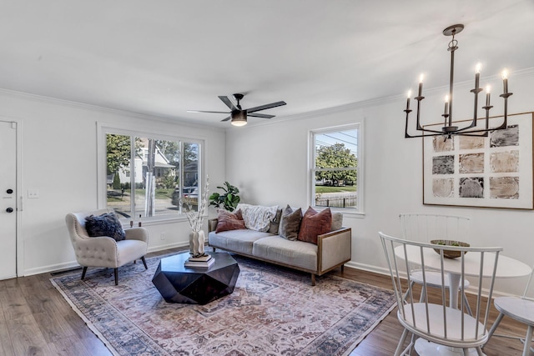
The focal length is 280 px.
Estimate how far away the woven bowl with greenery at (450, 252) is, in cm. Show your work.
Edges: (430, 241), (470, 245)
Actual span ≈ 29.6 cm
Apparent span = √((470 − 430)² + (245 − 241)²) = 40 px
Distance = focal length × actual span / apparent span = 280 × 29.6 / 40 = 207.2 cm
